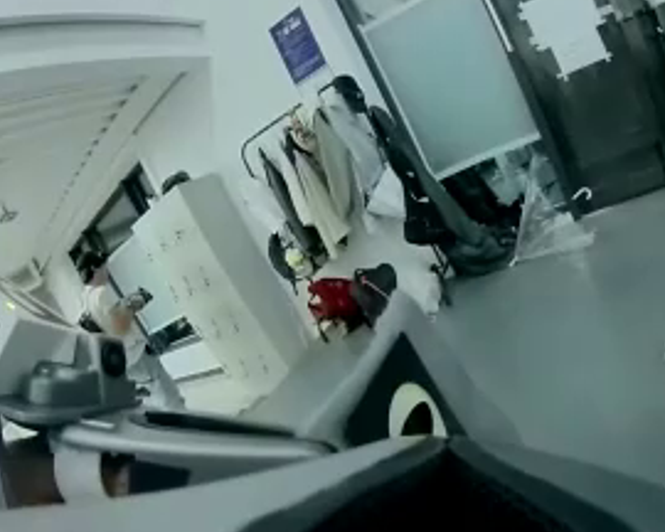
> In this picture, how far from the camera is the surface at (469, 193)? Round it.
about 274 cm
> In this picture, how far from the camera is the surface at (380, 84)? Round it.
about 250 cm
> In this picture, how far from the camera is the surface at (562, 151)? Round it.
about 207 cm
> In this picture, how far from the camera is the surface at (382, 213)? Round it.
about 220 cm
> In this picture, how far from the camera is the surface at (166, 282)? Round it.
about 349 cm
